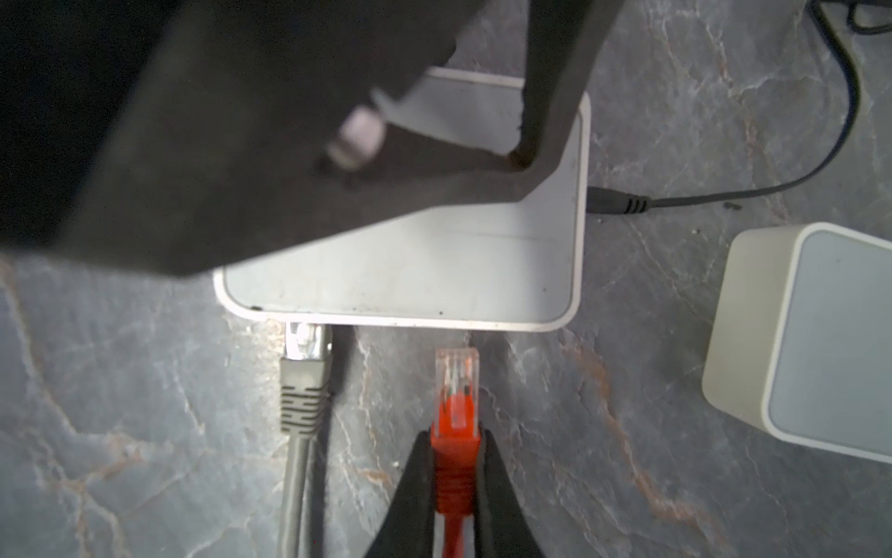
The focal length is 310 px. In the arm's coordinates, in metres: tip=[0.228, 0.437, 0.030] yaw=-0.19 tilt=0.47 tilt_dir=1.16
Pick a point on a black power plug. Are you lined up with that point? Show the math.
Black power plug: pixel (614, 203)
Where the gripper would land: (441, 416)
Gap right in the image: about 0.067 m
Gap up in the image: about 0.072 m
Image right, in the arm's axes = (cos(yaw), sin(yaw)) = (cos(-0.19), sin(-0.19)) = (0.982, -0.189)
Image up, in the arm's axes = (-sin(yaw), cos(yaw)) = (0.189, 0.982)
Move = gap right * image right + gap up * image up = 0.067 * (0.982, -0.189) + 0.072 * (0.189, 0.982) = (0.079, 0.058) m
New position = tip + move = (0.228, 0.437) + (0.079, 0.058) = (0.307, 0.495) m
Distance to move = sqrt(0.079^2 + 0.058^2) = 0.098 m
Lined up (within 0.02 m)? 0.098 >= 0.02, so no
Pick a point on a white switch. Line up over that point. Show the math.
White switch: pixel (435, 270)
Where the gripper would land: (441, 416)
Gap right in the image: about -0.003 m
Gap up in the image: about 0.049 m
Image right, in the arm's axes = (cos(yaw), sin(yaw)) = (cos(-0.19), sin(-0.19)) = (0.982, -0.189)
Image up, in the arm's axes = (-sin(yaw), cos(yaw)) = (0.189, 0.982)
Move = gap right * image right + gap up * image up = -0.003 * (0.982, -0.189) + 0.049 * (0.189, 0.982) = (0.006, 0.049) m
New position = tip + move = (0.228, 0.437) + (0.006, 0.049) = (0.234, 0.486) m
Distance to move = sqrt(0.006^2 + 0.049^2) = 0.049 m
Lined up before the move (within 0.02 m)? 0.049 >= 0.02, so no
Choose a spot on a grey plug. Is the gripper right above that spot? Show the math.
Grey plug: pixel (305, 368)
Where the gripper would land: (441, 416)
Gap right in the image: about -0.046 m
Gap up in the image: about 0.020 m
Image right, in the arm's axes = (cos(yaw), sin(yaw)) = (cos(-0.19), sin(-0.19)) = (0.982, -0.189)
Image up, in the arm's axes = (-sin(yaw), cos(yaw)) = (0.189, 0.982)
Move = gap right * image right + gap up * image up = -0.046 * (0.982, -0.189) + 0.020 * (0.189, 0.982) = (-0.041, 0.028) m
New position = tip + move = (0.228, 0.437) + (-0.041, 0.028) = (0.187, 0.465) m
Distance to move = sqrt((-0.041)^2 + 0.028^2) = 0.050 m
Lined up (within 0.02 m)? 0.050 >= 0.02, so no
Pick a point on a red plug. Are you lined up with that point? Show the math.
Red plug: pixel (456, 387)
Where the gripper would land: (441, 416)
Gap right in the image: about 0.002 m
Gap up in the image: about 0.020 m
Image right, in the arm's axes = (cos(yaw), sin(yaw)) = (cos(-0.19), sin(-0.19)) = (0.982, -0.189)
Image up, in the arm's axes = (-sin(yaw), cos(yaw)) = (0.189, 0.982)
Move = gap right * image right + gap up * image up = 0.002 * (0.982, -0.189) + 0.020 * (0.189, 0.982) = (0.006, 0.019) m
New position = tip + move = (0.228, 0.437) + (0.006, 0.019) = (0.234, 0.456) m
Distance to move = sqrt(0.006^2 + 0.019^2) = 0.01992 m
Lined up (within 0.02 m)? 0.01992 < 0.02, so yes
